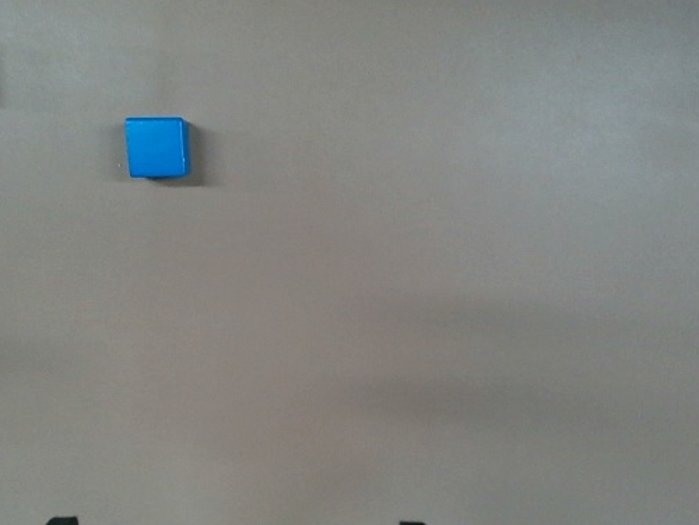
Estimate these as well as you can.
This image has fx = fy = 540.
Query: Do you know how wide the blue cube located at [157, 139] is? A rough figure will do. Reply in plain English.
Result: The blue cube located at [157, 139] measures 53 mm across.
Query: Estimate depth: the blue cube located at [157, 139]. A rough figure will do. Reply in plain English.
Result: The blue cube located at [157, 139] has a depth from the camera of 467 mm.
